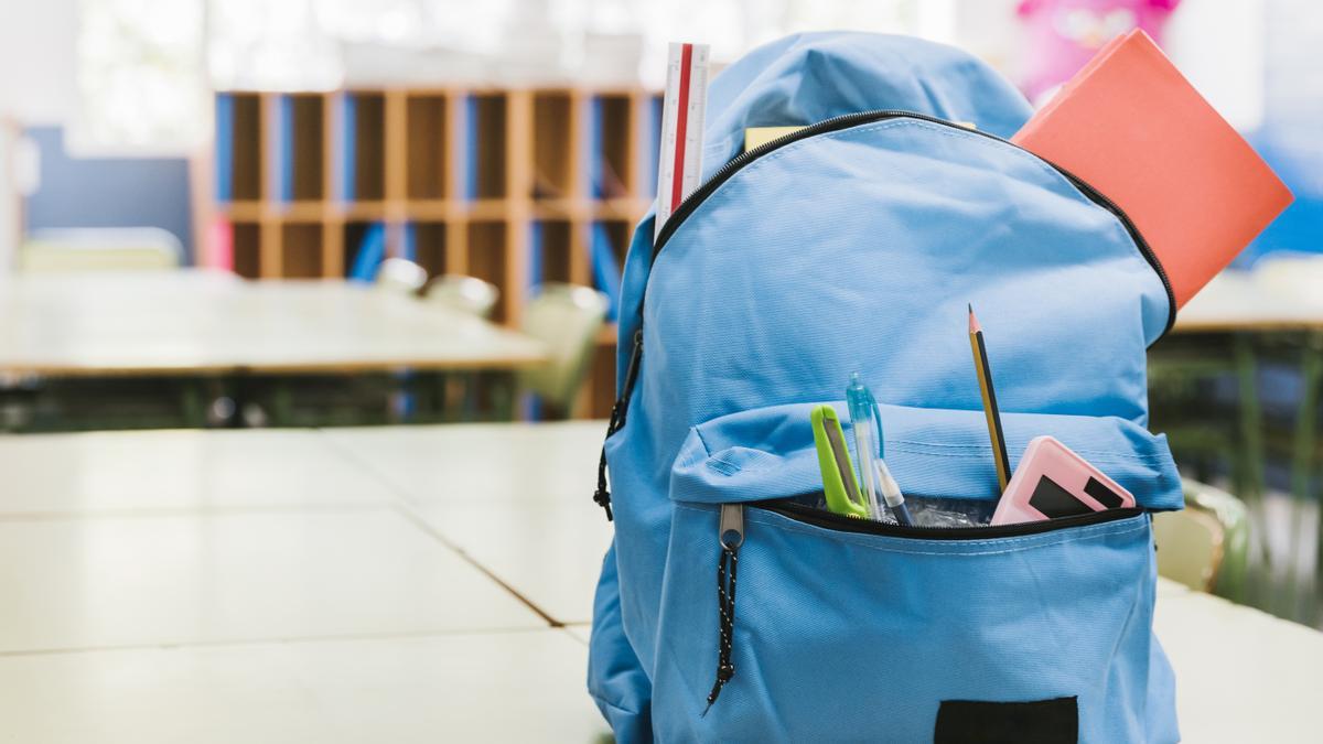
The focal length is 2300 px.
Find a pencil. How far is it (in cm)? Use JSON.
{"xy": [988, 401], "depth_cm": 123.8}
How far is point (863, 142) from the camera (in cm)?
131.8
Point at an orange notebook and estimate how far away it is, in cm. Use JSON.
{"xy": [1159, 158], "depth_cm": 135.6}
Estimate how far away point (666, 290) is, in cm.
126.8
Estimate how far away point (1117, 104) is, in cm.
134.7
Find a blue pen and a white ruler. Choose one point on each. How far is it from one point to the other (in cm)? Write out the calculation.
Blue pen: at (873, 453), depth ≈ 121.5 cm
White ruler: at (681, 127), depth ≈ 129.6 cm
Offset across the image ≈ 20.7 cm
Depth offset = 129.6 - 121.5 = 8.1 cm
Distance = √(offset across the image² + depth offset²) = √(20.7² + 8.1²) = 22.2 cm
